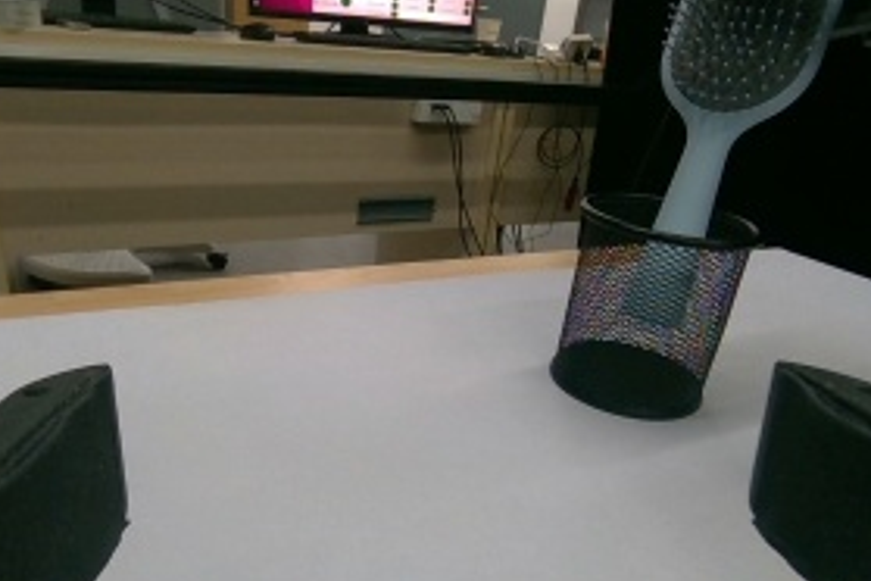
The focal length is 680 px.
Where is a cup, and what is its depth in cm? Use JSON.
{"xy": [654, 292], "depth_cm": 32.7}
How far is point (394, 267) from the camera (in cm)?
59.9
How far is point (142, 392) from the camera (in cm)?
33.8
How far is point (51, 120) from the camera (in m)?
1.264
